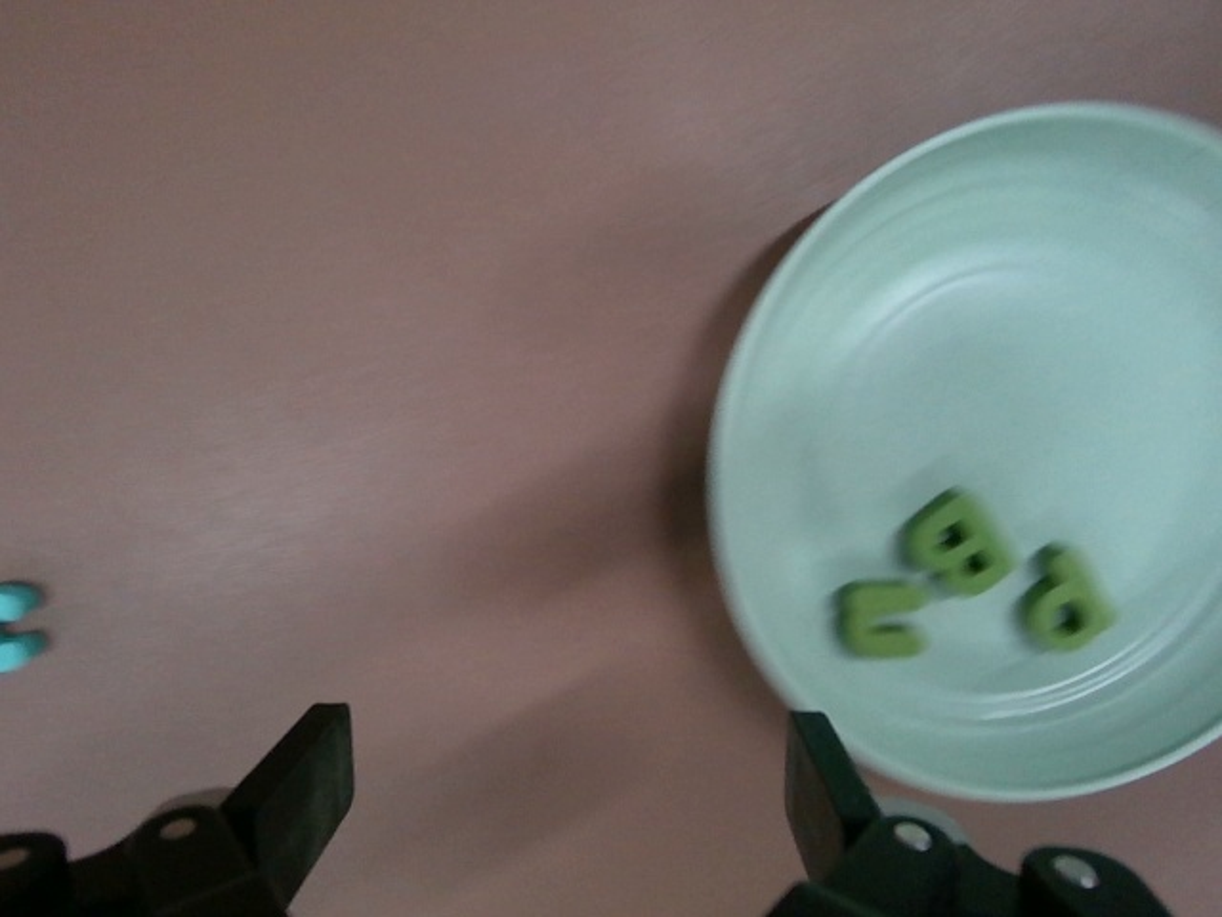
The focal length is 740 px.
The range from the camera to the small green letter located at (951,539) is 22.8 centimeters.
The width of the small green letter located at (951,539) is 2.4 centimeters.
